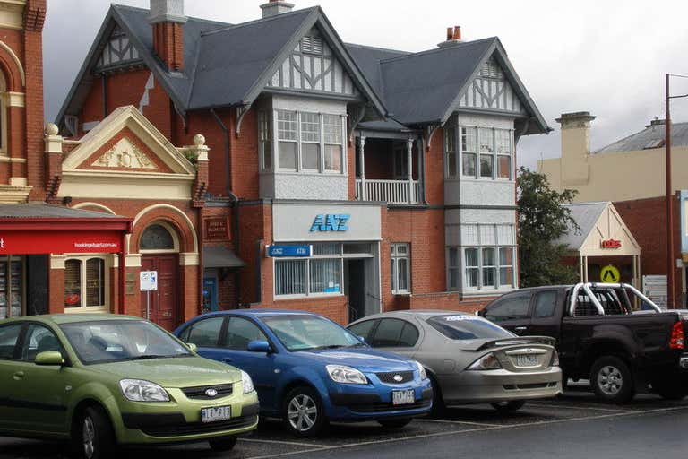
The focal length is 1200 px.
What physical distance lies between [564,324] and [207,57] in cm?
1655

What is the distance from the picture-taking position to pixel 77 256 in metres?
26.0

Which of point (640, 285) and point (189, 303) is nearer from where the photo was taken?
point (189, 303)

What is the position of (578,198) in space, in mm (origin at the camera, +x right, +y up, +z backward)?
(11883, 1568, -60875)

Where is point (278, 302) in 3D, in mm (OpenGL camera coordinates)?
(-1662, -1843, -30297)

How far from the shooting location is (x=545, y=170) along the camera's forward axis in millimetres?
62844

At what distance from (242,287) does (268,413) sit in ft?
52.3

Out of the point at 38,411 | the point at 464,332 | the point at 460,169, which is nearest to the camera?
the point at 38,411

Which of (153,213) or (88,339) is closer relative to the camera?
(88,339)

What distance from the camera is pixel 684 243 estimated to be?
47844mm

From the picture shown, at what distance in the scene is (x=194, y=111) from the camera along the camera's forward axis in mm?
31281

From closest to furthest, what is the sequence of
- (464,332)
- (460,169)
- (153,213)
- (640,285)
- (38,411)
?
1. (38,411)
2. (464,332)
3. (153,213)
4. (460,169)
5. (640,285)

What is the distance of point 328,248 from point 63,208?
9.46 m

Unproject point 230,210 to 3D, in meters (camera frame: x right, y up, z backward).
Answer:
(-2.89, 0.49, -30.61)

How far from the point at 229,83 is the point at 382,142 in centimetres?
729

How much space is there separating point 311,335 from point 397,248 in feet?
65.9

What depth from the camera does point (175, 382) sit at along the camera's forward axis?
12.1 m

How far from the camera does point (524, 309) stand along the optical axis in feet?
64.6

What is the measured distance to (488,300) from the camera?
120 feet

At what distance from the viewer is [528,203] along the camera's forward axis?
141 ft

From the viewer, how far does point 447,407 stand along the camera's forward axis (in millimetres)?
17625

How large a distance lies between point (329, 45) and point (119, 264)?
11.3 metres
